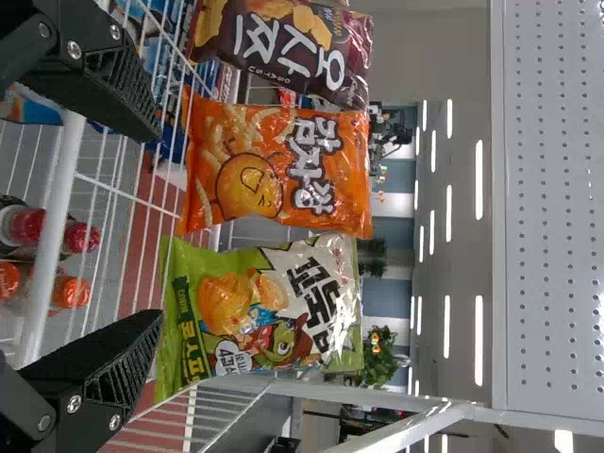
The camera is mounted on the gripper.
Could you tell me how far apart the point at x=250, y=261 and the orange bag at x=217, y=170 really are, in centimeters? about 10.3 centimeters
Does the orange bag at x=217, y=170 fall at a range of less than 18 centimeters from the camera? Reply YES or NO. NO
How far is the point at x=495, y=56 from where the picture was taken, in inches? about 18.5 inches
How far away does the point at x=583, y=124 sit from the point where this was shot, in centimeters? about 43.9 centimeters
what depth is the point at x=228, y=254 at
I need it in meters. about 0.404 meters
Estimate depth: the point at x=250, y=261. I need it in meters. about 0.401 meters
